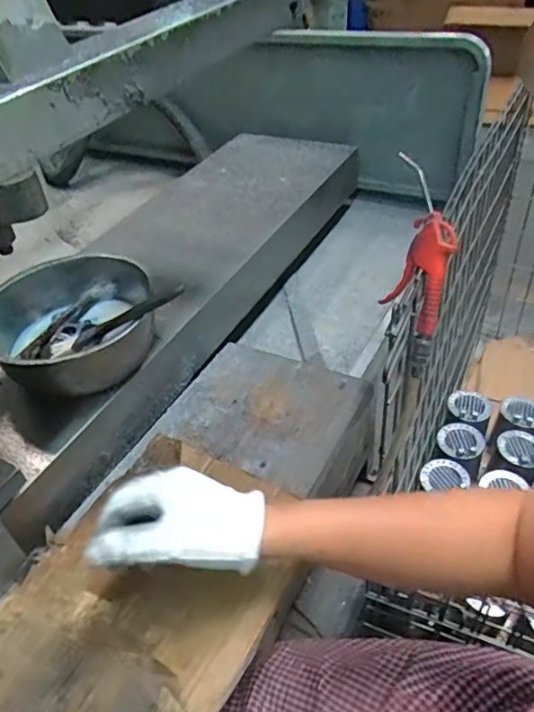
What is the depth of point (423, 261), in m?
0.607
